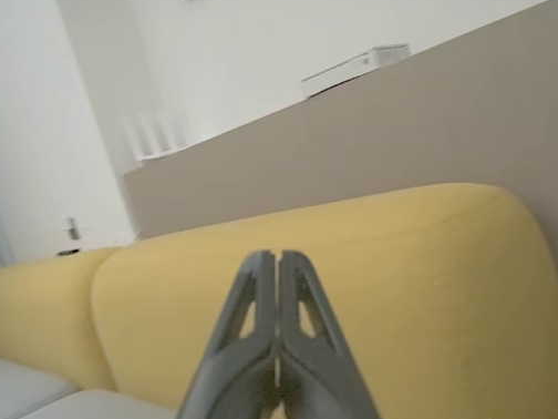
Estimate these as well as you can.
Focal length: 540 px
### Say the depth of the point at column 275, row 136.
122 centimeters

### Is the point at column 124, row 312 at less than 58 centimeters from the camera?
No

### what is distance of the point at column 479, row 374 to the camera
68 centimeters

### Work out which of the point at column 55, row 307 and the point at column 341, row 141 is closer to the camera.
The point at column 341, row 141

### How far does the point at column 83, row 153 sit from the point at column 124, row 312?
78 centimeters

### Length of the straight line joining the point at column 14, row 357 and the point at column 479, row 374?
198 centimeters

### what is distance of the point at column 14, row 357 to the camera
211 centimeters

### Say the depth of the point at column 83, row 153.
188 centimeters

